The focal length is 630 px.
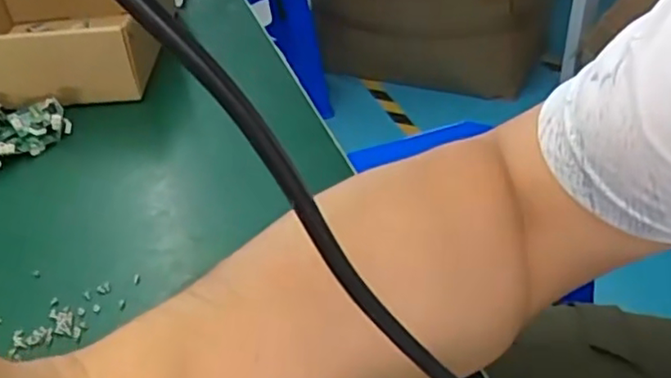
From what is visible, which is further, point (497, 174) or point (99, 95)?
point (99, 95)

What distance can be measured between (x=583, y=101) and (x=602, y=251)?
72mm

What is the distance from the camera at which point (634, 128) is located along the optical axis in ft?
0.836

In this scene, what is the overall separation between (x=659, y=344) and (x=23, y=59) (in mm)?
548

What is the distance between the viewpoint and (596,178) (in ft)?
0.896

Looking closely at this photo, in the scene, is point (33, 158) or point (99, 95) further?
point (99, 95)

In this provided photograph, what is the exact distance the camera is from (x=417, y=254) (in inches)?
10.43

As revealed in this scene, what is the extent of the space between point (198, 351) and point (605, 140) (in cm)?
18.3

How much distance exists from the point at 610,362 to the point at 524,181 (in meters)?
0.242

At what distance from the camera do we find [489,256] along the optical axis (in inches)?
10.94

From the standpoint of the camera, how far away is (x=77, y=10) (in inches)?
26.87

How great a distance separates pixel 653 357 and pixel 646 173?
10.89 inches

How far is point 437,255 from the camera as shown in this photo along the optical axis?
10.59 inches

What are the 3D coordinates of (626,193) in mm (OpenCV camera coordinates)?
(119, 1, 268)

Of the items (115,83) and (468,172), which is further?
(115,83)

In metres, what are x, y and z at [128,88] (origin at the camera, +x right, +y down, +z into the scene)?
(-0.181, -0.087, 0.536)

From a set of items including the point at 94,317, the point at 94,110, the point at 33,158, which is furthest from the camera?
the point at 94,110

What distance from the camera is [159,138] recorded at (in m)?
0.552

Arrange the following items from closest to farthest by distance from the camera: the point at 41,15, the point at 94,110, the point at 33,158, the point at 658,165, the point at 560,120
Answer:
the point at 658,165 → the point at 560,120 → the point at 33,158 → the point at 94,110 → the point at 41,15

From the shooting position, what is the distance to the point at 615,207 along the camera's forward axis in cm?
27.6

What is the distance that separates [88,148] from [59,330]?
211mm

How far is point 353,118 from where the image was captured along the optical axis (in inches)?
76.90

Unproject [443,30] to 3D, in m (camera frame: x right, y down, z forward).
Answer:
(0.296, -0.438, 1.747)
